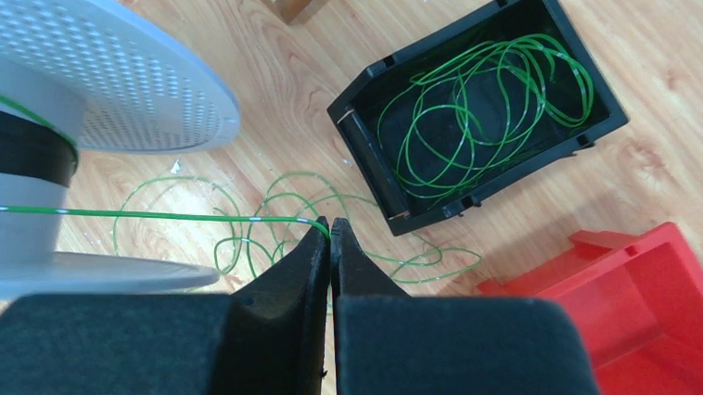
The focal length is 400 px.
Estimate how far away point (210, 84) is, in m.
0.124
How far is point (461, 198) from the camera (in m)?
0.274
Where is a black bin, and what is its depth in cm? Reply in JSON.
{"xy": [450, 135], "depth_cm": 35.1}
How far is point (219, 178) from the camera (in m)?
0.368
